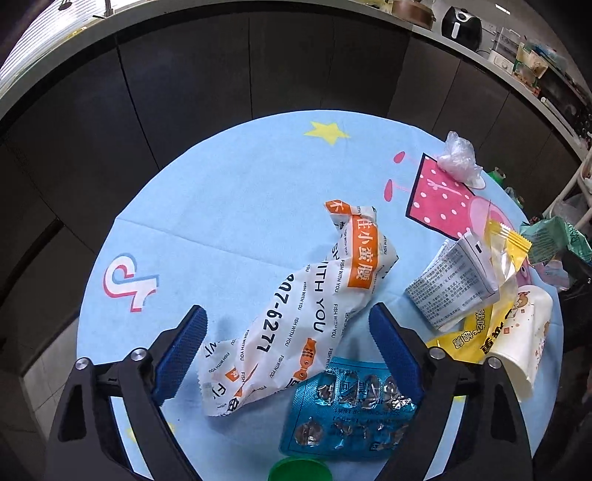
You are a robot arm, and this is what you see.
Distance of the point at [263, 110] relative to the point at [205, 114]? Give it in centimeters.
Around 21.2 cm, point to point.

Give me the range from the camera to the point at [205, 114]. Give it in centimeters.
The point at [205, 114] sits about 52.7 cm away.

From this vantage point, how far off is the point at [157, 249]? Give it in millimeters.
154 mm, roughly.

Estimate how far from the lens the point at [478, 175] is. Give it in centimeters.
Looks like 19.8 cm.

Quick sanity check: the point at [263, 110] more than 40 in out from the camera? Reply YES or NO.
NO

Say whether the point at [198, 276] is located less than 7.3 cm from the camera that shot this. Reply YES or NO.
NO

